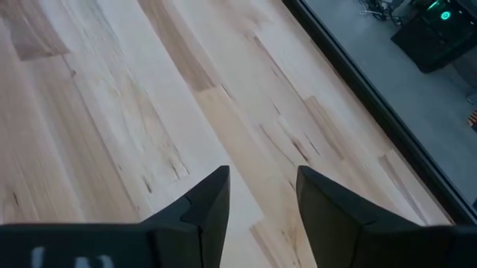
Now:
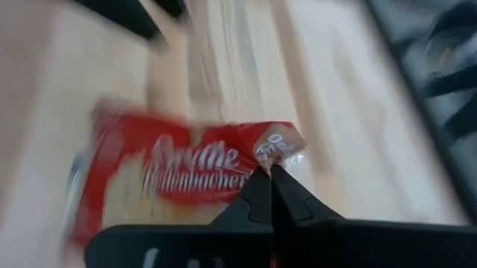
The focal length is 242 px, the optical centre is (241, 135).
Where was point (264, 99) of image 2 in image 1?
[125, 46]
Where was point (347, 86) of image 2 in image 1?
[213, 14]
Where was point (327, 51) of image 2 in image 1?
out of view
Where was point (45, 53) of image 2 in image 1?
out of view
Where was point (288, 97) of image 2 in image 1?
[152, 39]
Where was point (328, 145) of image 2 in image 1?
[204, 71]
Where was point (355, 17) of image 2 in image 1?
out of view
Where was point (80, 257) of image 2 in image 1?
on the gripper
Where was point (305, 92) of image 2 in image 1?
[170, 29]
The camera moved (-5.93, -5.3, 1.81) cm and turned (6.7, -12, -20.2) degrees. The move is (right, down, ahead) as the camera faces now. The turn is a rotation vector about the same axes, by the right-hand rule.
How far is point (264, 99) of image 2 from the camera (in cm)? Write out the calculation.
Match in image 1: (125, 46)
Lens distortion: small
Corrected for the turn = (125, 46) rotated by (-6.7, 12, 20.2) degrees = (213, 58)
Disparity in x = 213 - 264 = -51 px
Pixels from centre = 213 - 241 = -28 px
Depth = (focal length * move right - pixels from centre * move ahead) / disparity = (242 * (-5.93) - (-28) * 1.81) / (-51) = (-1435.06 - (-50.68)) / (-51) = -1384.38 / (-51) = 27.1 cm
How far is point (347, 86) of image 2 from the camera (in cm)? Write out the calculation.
Match in image 1: (213, 14)
Lens distortion: small
Corrected for the turn = (213, 14) rotated by (-6.7, 12, 20.2) degrees = (300, 52)
Disparity in x = 300 - 347 = -47 px
Pixels from centre = 300 - 241 = 59 px
Depth = (focal length * move right - pixels from centre * move ahead) / disparity = (242 * (-5.93) - 59 * 1.81) / (-47) = (-1435.06 - 106.79) / (-47) = -1541.85 / (-47) = 32.8 cm
